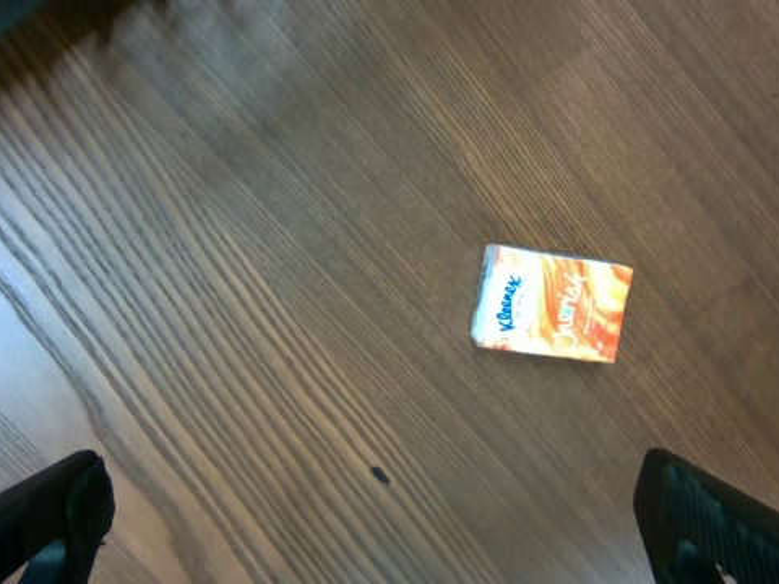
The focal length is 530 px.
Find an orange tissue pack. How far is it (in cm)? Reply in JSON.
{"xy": [552, 297], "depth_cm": 26.3}
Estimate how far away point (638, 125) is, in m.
0.293
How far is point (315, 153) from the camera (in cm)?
27.9
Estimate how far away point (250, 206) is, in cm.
27.7
